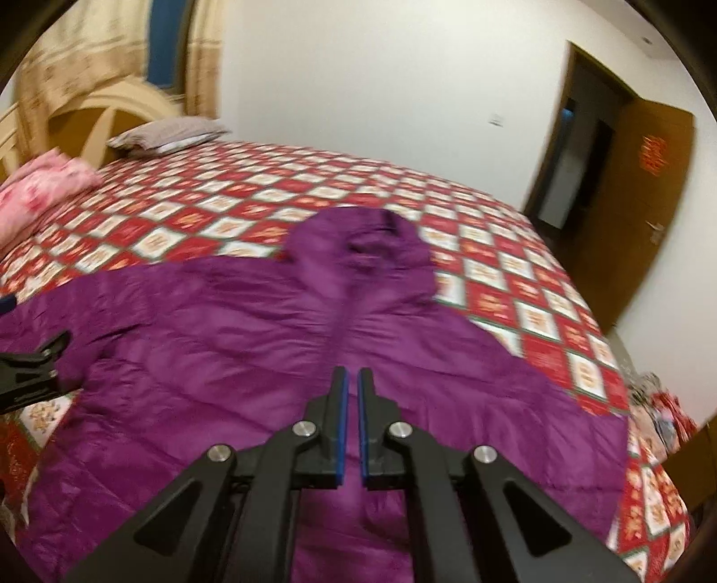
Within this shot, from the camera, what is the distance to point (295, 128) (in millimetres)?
1743

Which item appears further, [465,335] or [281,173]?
[281,173]

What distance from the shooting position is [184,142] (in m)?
0.98

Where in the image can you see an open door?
(631, 194)

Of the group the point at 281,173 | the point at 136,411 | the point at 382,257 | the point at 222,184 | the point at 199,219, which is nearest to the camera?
the point at 136,411

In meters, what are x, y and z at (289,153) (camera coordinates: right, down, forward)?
(-0.252, -0.634, 0.995)

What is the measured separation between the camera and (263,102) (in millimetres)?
1615

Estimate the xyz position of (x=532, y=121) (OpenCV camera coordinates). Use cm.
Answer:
(135.3, -137.4, 134.5)

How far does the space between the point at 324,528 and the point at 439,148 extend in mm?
2118

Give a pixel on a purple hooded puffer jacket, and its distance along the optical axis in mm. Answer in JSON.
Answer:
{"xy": [251, 323], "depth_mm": 269}

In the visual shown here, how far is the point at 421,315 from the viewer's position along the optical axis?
31.9cm

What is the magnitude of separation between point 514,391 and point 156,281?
441mm

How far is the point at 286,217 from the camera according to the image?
19.77 inches

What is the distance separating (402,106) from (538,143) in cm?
107.4

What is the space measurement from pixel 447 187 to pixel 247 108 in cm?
175.7

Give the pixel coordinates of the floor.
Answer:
(621, 354)

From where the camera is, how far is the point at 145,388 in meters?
0.19

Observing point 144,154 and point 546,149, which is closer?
point 144,154

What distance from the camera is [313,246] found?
35.9 cm

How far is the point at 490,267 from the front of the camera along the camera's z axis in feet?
1.64
